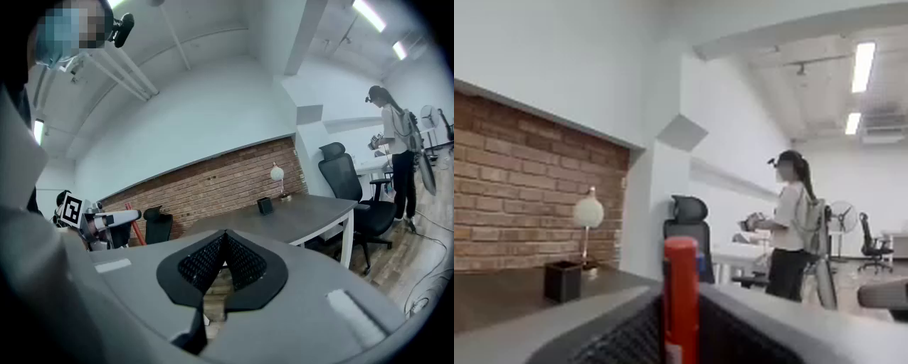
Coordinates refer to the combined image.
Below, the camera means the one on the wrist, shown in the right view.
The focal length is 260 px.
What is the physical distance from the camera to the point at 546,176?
1108mm

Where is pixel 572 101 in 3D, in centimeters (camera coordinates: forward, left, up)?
(106.5, 47.7, 35.2)

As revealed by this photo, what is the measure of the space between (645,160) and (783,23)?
1131 millimetres

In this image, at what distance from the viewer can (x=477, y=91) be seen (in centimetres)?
74.0

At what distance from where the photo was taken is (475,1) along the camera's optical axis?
0.64 m

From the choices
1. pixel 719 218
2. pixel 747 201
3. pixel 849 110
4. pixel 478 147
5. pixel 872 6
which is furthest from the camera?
pixel 849 110

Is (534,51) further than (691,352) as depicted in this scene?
Yes

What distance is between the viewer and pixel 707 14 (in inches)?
60.37

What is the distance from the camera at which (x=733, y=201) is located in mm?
3264

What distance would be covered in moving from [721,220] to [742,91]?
1.61 metres

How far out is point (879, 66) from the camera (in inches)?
120.02

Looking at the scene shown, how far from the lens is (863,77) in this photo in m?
2.91

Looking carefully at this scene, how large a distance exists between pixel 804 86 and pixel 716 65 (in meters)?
2.18

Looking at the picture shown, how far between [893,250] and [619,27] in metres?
5.95

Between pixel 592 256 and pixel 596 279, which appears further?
pixel 592 256

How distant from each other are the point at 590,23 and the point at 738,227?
2.92m

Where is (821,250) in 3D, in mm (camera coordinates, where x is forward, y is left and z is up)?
(1976, -1139, -561)

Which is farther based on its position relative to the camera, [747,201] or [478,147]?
[747,201]

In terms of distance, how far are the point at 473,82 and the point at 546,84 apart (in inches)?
11.83

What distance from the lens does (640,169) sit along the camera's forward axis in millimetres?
1523

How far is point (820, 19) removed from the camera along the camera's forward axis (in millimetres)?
1207

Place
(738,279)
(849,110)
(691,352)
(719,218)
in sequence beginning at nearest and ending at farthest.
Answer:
(691,352) → (738,279) → (719,218) → (849,110)

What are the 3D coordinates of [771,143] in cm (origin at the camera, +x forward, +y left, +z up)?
(443.0, -158.8, 65.7)
